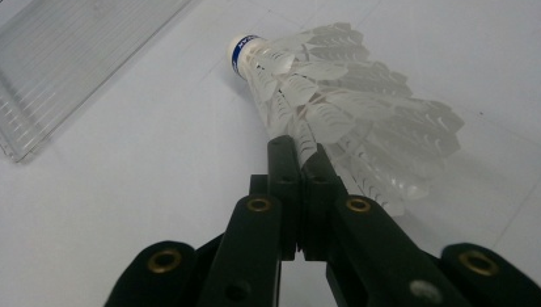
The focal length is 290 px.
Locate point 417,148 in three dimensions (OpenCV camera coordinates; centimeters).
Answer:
(6.0, -0.2, 11.6)

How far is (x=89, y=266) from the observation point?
0.524 feet

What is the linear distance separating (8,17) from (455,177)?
0.390m

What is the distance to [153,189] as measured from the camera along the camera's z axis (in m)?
0.169

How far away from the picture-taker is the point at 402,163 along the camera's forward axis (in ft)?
0.379

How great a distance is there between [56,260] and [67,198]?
0.122 ft

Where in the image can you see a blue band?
(237, 51)

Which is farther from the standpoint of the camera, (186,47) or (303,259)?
(186,47)

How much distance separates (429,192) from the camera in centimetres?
12.8

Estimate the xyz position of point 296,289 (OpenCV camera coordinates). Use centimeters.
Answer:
(1.2, 6.3, 13.3)

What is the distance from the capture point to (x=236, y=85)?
183mm

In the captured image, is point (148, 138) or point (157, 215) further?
point (148, 138)

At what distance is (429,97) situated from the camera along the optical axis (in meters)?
0.152

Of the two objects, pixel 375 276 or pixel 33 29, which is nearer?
pixel 375 276

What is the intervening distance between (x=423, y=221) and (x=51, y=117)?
0.251 m

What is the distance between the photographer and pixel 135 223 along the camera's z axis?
163 millimetres

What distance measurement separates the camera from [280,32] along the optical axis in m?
0.191
